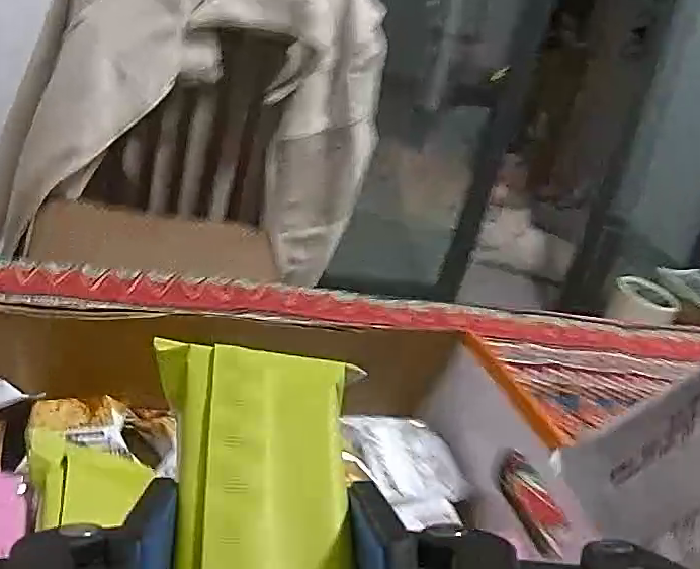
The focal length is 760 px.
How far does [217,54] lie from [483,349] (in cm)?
82.2

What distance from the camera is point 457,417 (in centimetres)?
42.0

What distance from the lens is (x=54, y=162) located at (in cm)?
103.8

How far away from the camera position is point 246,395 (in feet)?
0.50

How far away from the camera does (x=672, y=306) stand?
2.19 m

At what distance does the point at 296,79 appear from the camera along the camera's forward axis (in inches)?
44.42

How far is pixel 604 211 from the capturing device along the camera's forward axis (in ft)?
8.00

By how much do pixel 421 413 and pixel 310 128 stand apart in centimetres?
79.4

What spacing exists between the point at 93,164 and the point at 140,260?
195mm

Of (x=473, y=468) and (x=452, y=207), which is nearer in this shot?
(x=473, y=468)

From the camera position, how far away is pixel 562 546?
13.04 inches

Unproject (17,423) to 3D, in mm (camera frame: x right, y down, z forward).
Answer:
(-157, 66, 330)

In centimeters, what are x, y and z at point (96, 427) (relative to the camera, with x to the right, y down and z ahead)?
(-11.4, 6.5, 32.6)

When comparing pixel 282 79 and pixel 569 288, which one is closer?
pixel 282 79

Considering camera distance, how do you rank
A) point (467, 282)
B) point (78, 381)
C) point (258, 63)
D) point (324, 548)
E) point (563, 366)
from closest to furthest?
point (324, 548), point (78, 381), point (563, 366), point (258, 63), point (467, 282)

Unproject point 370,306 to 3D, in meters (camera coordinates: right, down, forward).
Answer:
(0.016, 0.017, 0.582)

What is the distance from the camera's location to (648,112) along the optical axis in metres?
2.27

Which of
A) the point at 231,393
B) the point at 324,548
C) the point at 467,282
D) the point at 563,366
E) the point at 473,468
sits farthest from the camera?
the point at 467,282

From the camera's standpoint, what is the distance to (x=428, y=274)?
7.741 ft

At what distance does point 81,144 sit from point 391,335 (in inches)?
30.93

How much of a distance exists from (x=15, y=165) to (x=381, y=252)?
4.599 feet

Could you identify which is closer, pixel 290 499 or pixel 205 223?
pixel 290 499

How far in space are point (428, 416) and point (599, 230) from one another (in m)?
2.19
